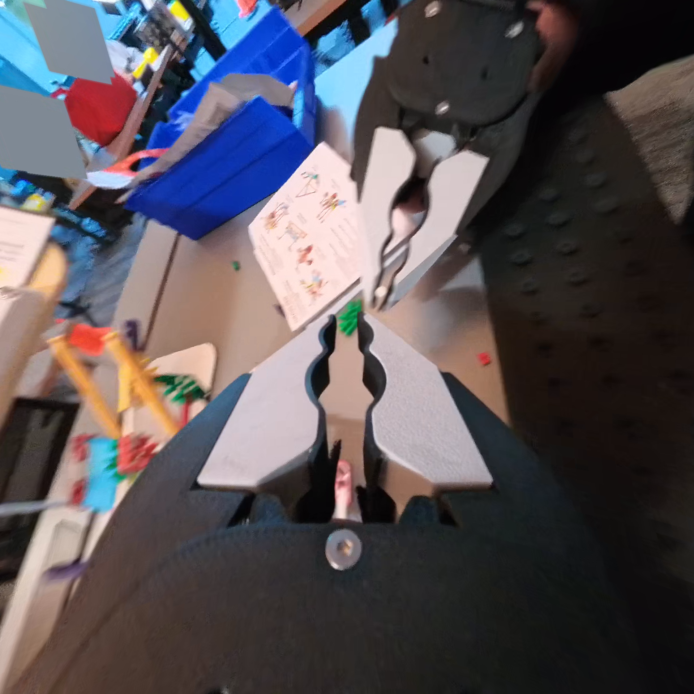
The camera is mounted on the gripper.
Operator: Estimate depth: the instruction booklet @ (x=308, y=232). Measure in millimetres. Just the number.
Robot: 322
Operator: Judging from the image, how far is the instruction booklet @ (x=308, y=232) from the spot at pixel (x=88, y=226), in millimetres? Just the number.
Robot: 5420
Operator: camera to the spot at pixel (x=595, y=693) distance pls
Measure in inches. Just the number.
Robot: 1.4
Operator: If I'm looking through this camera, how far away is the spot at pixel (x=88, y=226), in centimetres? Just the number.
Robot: 407.8
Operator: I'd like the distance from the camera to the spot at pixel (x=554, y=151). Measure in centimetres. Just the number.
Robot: 20.6
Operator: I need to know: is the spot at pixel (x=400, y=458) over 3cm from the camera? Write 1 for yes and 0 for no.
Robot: 1
